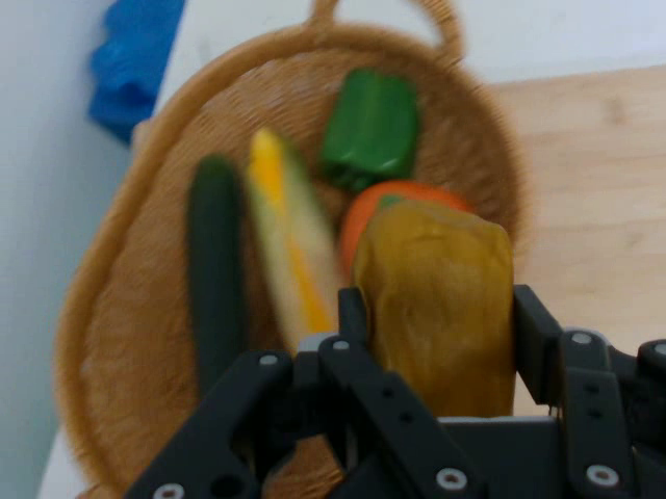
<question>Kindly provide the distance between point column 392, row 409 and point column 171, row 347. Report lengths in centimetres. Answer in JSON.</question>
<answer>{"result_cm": 38}</answer>
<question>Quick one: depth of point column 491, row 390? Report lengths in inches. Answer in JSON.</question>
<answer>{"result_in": 7}</answer>
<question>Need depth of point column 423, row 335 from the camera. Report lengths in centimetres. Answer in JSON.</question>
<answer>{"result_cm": 17}</answer>
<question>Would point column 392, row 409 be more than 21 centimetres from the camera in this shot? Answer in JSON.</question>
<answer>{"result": false}</answer>
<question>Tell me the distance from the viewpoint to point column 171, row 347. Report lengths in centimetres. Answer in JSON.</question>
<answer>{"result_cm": 47}</answer>
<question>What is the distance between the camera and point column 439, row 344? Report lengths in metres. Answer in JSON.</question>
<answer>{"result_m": 0.17}</answer>
